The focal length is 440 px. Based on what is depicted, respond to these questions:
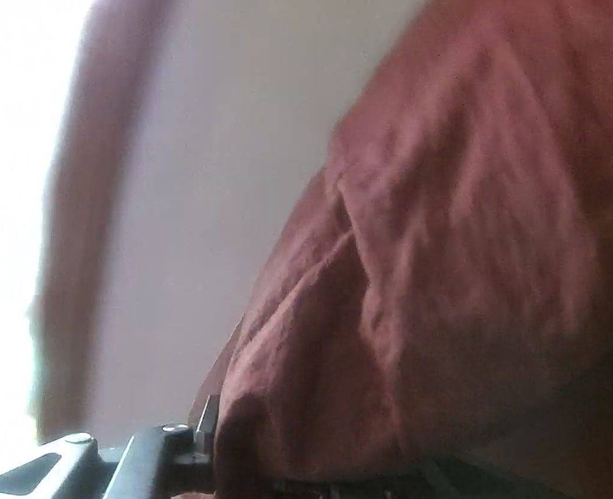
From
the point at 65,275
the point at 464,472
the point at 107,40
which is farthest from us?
the point at 65,275

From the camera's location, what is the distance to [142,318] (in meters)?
0.402

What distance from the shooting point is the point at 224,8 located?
29.1cm

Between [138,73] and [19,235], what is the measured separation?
23.9 cm

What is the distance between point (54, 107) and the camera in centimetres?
34.1

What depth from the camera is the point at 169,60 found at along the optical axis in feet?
1.004

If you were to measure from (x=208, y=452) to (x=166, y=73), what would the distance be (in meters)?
0.294

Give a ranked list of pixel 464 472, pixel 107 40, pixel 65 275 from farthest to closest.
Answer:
1. pixel 65 275
2. pixel 107 40
3. pixel 464 472

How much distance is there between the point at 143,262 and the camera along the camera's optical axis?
37.7 cm

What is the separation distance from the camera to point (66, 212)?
35.1cm

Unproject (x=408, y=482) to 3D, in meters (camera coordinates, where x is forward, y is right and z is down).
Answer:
(0.072, 0.020, 0.041)

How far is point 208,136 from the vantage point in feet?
1.093

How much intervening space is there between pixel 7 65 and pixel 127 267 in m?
0.239

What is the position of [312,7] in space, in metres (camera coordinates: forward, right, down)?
(0.294, 0.010, -0.176)

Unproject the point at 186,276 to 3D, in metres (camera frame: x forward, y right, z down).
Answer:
(0.384, -0.104, 0.023)

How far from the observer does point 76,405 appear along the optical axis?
45.0cm

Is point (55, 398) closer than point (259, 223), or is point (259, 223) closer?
point (259, 223)

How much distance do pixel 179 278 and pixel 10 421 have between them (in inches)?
18.11

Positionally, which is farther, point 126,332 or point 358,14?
point 126,332

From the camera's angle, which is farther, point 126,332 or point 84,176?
point 126,332

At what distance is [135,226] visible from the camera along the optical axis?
0.363 metres

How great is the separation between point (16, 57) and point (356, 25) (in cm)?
30.6

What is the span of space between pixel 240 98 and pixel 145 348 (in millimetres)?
257
